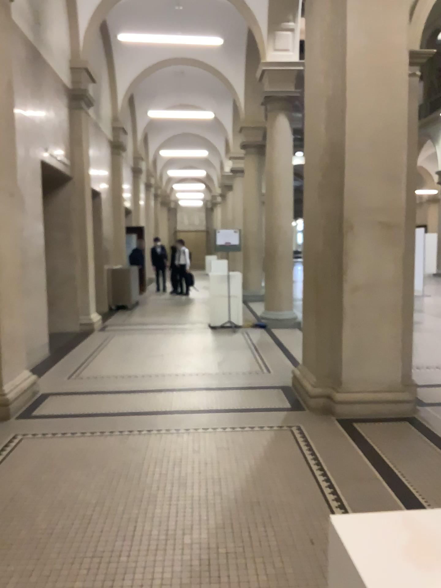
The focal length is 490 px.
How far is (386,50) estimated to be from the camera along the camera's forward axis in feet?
13.8

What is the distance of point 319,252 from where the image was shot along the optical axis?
4590mm

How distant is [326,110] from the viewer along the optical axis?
4402 millimetres

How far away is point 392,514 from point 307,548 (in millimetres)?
1755

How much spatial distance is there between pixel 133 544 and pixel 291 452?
1.48 m

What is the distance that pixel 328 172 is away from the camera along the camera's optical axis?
14.7ft

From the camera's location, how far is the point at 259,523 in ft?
8.87

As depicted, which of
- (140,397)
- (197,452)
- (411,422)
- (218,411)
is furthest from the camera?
(140,397)

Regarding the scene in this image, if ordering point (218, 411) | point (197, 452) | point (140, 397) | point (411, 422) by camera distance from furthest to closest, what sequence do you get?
point (140, 397)
point (218, 411)
point (411, 422)
point (197, 452)

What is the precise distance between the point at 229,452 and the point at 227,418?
704 mm

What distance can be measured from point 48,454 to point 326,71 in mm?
3909

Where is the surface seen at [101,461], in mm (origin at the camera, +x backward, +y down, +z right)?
(-3480, 1230, -837)

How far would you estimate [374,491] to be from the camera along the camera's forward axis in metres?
3.06

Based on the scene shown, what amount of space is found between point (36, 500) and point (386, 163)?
12.2ft

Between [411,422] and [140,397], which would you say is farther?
[140,397]

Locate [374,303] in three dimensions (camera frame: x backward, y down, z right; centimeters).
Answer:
(-436, 14, 137)

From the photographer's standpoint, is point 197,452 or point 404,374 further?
point 404,374

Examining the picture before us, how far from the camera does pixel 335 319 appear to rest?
4562mm

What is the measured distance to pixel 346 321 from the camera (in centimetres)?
443

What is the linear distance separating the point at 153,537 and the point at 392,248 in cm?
308

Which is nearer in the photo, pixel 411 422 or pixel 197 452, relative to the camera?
pixel 197 452

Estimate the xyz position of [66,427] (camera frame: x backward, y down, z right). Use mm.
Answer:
(-4129, 1170, -1281)

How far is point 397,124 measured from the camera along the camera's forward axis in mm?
4305
